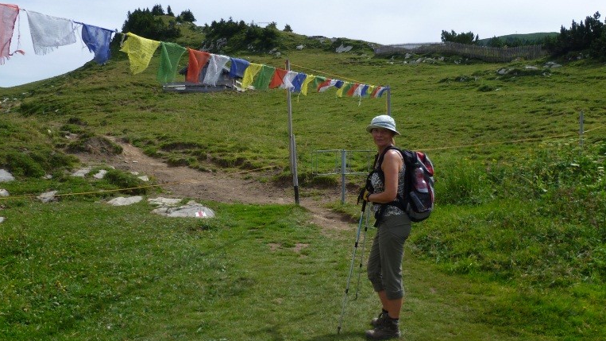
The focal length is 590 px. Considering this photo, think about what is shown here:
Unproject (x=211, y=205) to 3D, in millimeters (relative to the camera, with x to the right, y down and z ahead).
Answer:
(-2179, 834, 13954)

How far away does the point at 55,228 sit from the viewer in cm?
1046

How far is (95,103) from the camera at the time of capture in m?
36.3

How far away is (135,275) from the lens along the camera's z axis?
26.3 ft

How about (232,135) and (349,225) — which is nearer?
(349,225)

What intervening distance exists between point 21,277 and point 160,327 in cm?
247

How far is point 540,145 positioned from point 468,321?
8.57 m

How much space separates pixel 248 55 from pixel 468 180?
4372 cm

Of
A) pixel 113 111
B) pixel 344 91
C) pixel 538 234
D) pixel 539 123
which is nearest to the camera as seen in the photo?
pixel 538 234

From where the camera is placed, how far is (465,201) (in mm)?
11949

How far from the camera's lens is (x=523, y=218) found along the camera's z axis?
945cm

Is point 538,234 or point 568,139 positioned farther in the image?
point 568,139

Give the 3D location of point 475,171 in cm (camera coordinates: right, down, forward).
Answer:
(375, 2, 1281)

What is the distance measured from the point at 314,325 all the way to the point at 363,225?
491cm

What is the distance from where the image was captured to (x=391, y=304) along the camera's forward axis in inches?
230

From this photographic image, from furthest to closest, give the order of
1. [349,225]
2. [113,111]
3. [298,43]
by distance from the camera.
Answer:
[298,43] > [113,111] > [349,225]

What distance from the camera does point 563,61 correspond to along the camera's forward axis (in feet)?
114

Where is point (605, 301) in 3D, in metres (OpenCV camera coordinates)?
(3.42, 1.48, 6.64)

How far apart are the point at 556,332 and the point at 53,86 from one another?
5130 cm

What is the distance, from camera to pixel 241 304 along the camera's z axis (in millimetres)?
7052

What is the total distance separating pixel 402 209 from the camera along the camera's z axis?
5.68m

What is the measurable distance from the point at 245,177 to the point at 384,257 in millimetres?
12794
